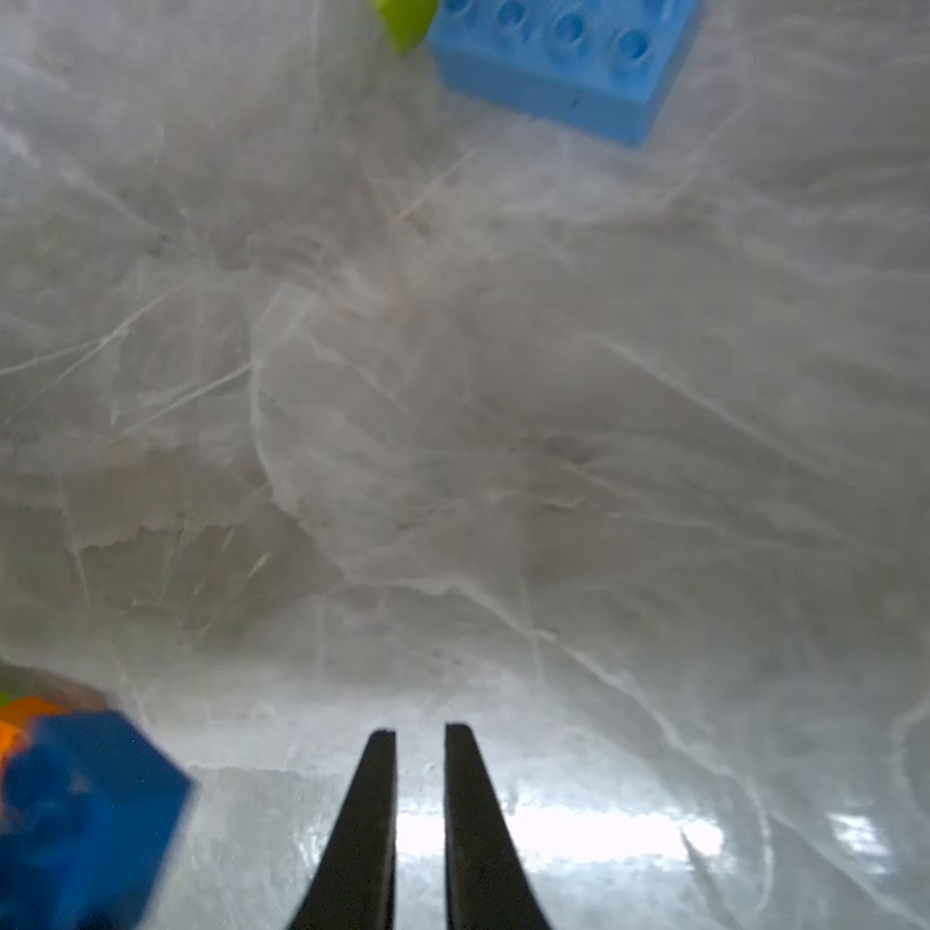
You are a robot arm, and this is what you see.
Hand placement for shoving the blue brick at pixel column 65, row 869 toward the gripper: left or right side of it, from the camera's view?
left
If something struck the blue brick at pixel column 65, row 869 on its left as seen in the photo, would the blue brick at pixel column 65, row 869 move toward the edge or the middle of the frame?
the middle
